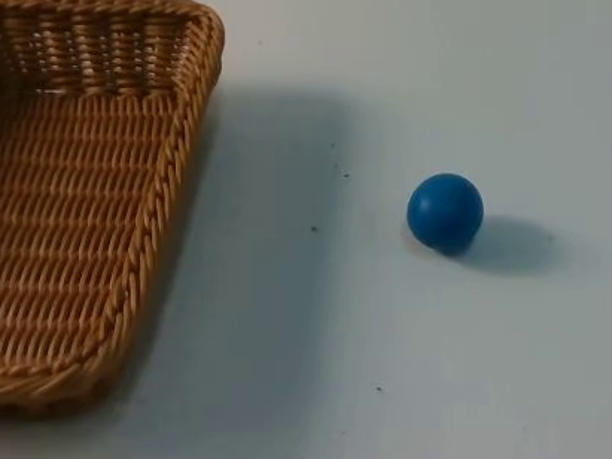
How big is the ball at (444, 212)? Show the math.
Physical size: about 4.3 cm
Edge pixels: (428, 246), (462, 177)
Apparent size = sqrt((462 - 428)^2 + (246 - 177)^2) = 77 px
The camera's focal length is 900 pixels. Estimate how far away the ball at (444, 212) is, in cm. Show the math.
Distance from the camera = focal length * physical size / apparent size = 900 * 4.3 / 77 = 50.3 cm
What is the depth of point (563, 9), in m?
0.685
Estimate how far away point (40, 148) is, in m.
0.574
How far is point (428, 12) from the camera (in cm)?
68.6
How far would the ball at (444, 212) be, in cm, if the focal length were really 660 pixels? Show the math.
Distance from the camera = focal length * physical size / apparent size = 660 * 4.3 / 77 = 36.9 cm
